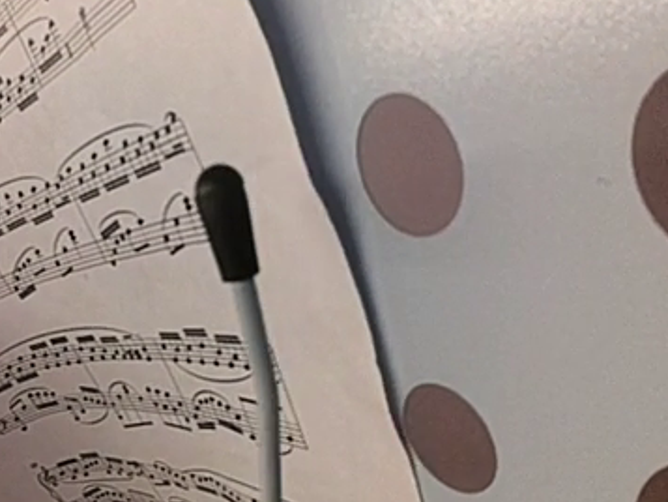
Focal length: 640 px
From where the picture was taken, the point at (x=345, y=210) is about 0.11 metres away.
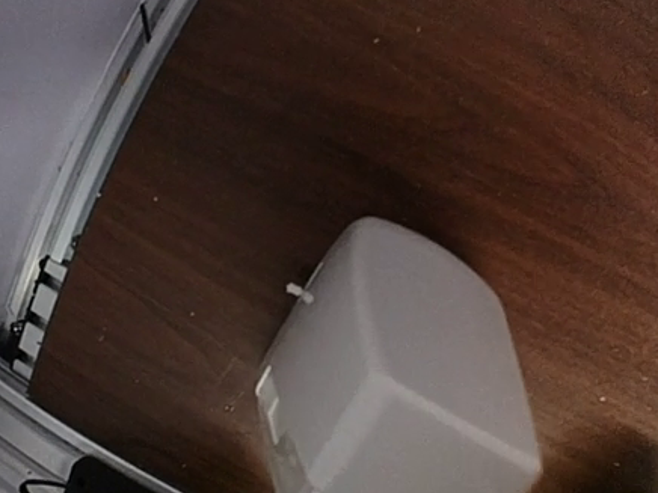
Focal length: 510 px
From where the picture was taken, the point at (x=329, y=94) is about 0.28 metres away.
